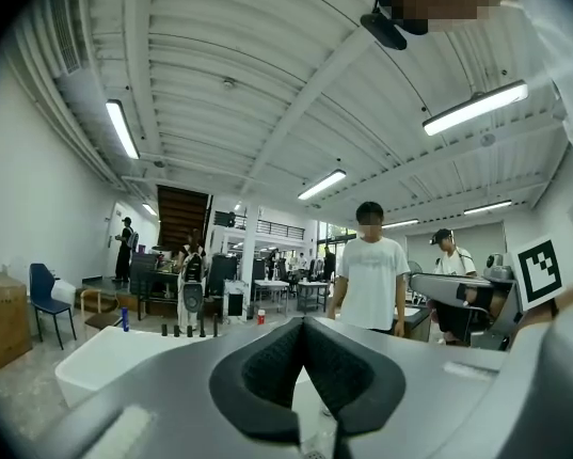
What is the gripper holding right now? nothing
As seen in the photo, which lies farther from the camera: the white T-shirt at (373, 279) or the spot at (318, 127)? The spot at (318, 127) is the more distant one.
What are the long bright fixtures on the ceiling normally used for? They are used to light up the room.
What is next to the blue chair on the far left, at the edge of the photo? a brown cardboard box
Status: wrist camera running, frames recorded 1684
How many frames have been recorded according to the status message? 1684 frames
